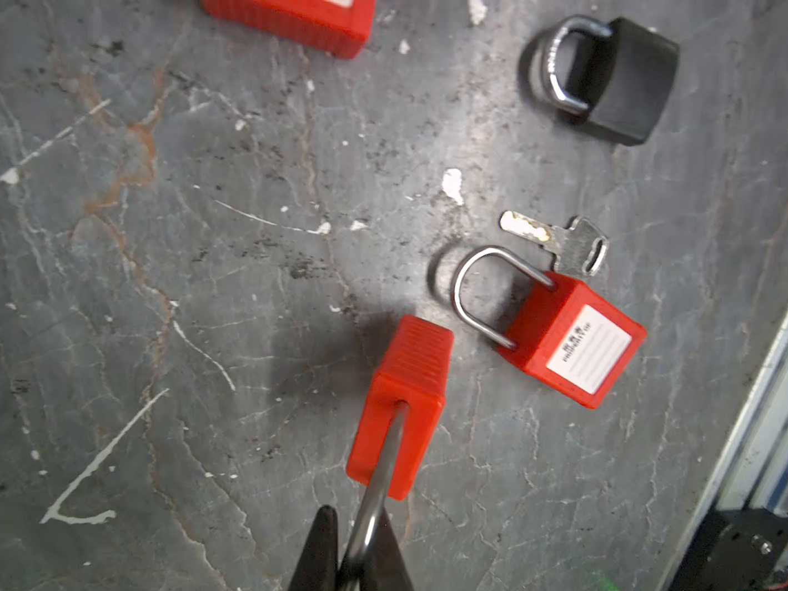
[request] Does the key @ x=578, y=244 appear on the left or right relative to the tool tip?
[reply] Right
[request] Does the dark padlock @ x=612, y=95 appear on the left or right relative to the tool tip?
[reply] Right
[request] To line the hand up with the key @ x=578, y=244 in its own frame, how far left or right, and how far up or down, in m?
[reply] Right: 0.099 metres, then up: 0.042 metres
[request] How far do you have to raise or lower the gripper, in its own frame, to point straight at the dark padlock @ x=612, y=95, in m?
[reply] Up: 0.093 metres
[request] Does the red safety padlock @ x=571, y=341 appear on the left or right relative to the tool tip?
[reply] Right
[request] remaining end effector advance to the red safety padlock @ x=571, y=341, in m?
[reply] Roughly 0.065 metres
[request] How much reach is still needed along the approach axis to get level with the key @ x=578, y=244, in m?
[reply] Roughly 0.091 metres
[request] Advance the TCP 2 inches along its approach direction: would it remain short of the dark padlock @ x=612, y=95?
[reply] Yes
